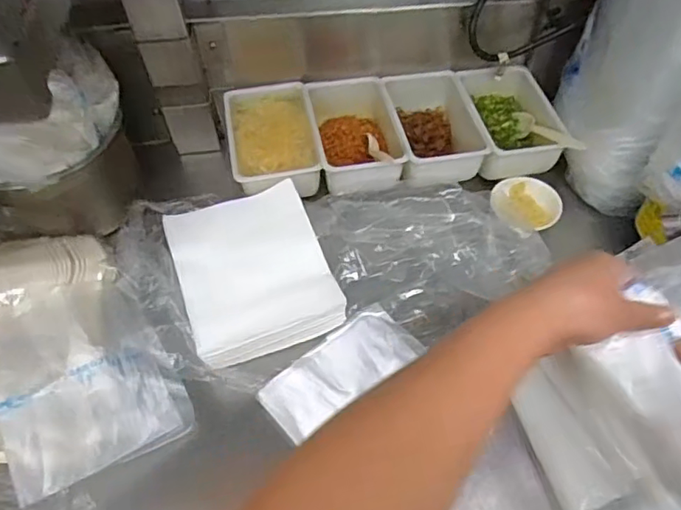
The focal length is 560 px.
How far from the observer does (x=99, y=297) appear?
50.4 centimetres

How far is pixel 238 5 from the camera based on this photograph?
0.606 m

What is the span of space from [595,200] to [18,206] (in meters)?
0.574

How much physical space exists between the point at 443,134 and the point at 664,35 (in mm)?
254

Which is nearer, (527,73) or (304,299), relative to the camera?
(304,299)

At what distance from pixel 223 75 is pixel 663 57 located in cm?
43.6

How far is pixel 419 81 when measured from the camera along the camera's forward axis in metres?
0.637

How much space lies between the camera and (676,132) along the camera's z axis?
1.502 feet

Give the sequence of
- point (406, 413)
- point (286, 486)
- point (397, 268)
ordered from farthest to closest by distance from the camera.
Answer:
point (397, 268), point (406, 413), point (286, 486)

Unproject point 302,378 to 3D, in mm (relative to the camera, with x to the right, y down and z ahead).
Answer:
(-32, 107, 490)

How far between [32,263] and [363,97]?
0.378 m

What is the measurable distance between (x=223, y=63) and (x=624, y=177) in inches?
17.21

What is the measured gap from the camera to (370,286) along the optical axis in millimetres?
557

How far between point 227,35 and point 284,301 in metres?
0.303

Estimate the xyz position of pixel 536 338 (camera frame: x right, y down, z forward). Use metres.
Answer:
(0.118, 0.050, 0.330)

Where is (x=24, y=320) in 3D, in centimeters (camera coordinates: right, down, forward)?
(-25.7, 5.4, 47.9)

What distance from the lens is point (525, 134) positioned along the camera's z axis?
0.621m

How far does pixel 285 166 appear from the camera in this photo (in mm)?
567

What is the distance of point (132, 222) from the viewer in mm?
553

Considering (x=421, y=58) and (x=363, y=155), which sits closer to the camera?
(x=363, y=155)

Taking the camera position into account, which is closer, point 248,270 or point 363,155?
point 248,270

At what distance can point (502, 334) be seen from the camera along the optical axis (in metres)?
0.328

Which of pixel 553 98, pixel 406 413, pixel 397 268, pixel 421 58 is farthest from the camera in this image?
pixel 421 58
